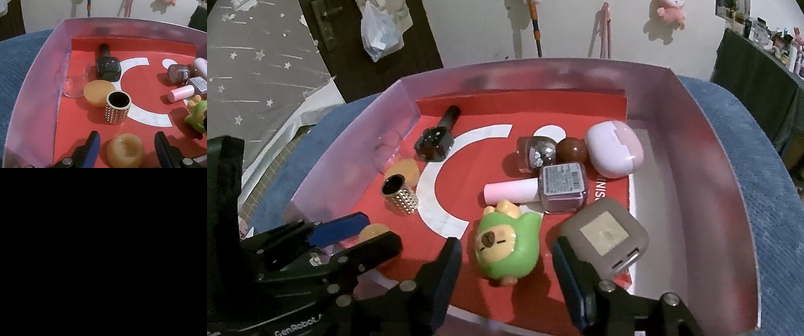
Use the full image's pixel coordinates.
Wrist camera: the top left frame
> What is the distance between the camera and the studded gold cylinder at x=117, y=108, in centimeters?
12.7 centimeters.
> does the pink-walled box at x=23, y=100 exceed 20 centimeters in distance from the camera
No.
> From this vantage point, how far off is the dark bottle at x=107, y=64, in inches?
7.5 inches.
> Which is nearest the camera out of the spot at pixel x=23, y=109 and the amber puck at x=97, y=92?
The spot at pixel x=23, y=109.
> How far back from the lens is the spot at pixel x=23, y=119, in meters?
0.086 meters.
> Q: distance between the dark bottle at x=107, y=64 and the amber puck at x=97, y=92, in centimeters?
4.9 centimeters.
